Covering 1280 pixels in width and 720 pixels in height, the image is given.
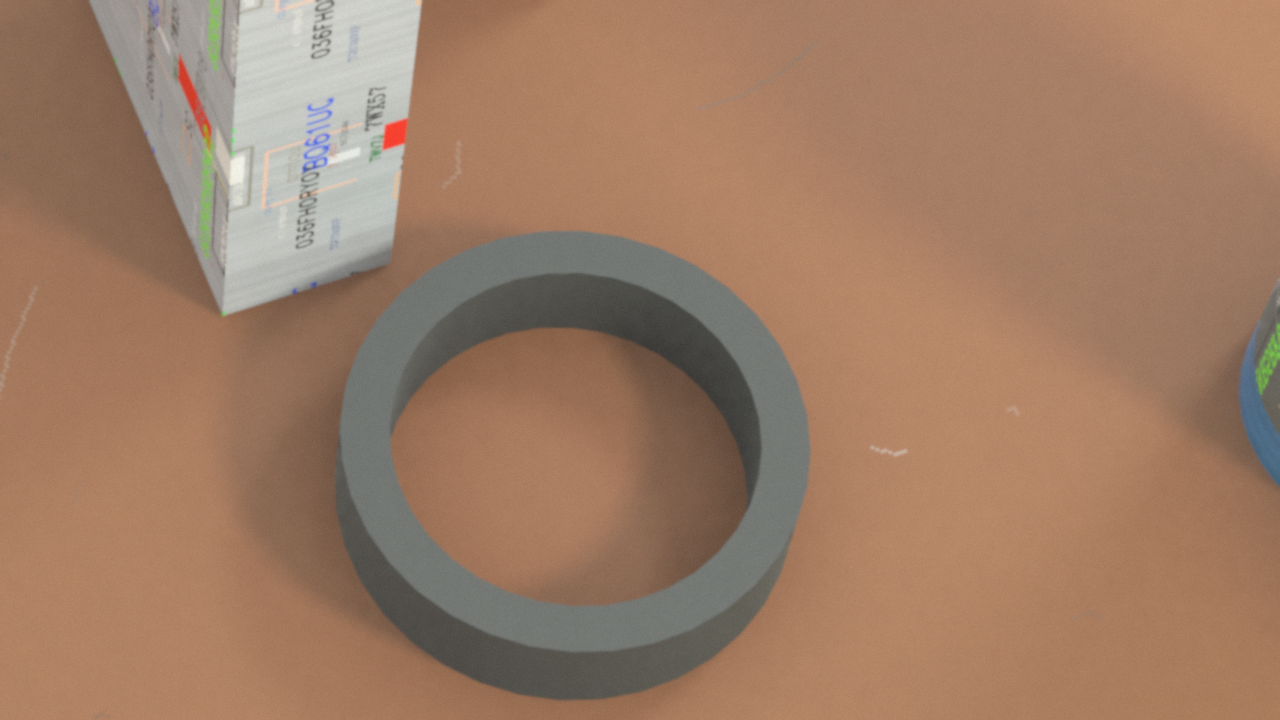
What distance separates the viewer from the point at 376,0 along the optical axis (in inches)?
35.35

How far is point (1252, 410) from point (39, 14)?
0.900 ft

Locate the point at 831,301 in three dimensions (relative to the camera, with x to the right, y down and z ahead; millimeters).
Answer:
(41, -13, 1005)

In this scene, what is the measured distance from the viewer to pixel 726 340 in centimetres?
97.0

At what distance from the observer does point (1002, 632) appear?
972 mm

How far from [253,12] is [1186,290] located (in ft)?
0.778

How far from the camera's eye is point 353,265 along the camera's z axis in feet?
3.250

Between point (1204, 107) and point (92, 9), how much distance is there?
24.5cm

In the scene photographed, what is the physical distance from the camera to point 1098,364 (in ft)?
3.294

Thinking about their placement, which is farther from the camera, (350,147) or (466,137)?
(466,137)

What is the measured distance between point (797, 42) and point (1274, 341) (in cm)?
13.2

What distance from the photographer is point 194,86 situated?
3.088 feet

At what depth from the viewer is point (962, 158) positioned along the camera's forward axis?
3.362 feet

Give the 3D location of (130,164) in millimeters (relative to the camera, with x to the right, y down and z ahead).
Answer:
(-109, -42, 1002)

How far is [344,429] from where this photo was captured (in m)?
0.951

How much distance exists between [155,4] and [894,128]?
6.77 inches

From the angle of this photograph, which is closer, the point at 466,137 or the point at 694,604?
the point at 694,604

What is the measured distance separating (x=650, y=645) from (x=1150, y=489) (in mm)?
123

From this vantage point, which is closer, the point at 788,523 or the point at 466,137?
the point at 788,523

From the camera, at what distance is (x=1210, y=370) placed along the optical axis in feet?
3.302

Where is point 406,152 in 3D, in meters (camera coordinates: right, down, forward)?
(-0.050, -0.045, 1.011)
